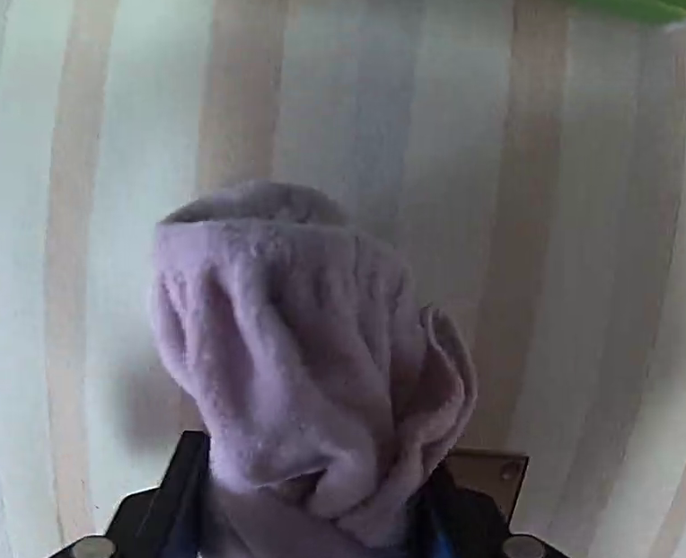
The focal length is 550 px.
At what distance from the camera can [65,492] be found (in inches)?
4.02

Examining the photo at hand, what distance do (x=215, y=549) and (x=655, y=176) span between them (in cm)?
10.9

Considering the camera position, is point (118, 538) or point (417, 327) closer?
point (118, 538)

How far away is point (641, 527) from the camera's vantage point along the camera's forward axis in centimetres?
11.5

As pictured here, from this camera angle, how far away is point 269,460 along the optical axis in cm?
8.2

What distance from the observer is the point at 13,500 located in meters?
0.101

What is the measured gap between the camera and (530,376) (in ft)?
0.337

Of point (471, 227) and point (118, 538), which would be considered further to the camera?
point (471, 227)

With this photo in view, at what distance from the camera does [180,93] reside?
3.49 inches

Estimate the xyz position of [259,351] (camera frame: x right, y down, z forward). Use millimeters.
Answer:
(-13, 11, 84)

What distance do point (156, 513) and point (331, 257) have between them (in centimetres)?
5.0

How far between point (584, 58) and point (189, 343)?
0.087 meters

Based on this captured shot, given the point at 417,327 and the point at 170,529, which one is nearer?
the point at 170,529

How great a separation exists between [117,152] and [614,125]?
0.302ft

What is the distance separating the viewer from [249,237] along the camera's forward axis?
0.282 ft

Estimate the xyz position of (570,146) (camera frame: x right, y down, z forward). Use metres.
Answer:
(0.042, -0.024, 0.094)

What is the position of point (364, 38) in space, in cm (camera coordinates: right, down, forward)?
(0.4, -4.1, 8.8)

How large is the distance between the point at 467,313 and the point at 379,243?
21 mm

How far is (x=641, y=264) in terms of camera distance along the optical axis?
100mm

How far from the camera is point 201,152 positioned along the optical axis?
0.091 meters

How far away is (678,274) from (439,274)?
0.054 m
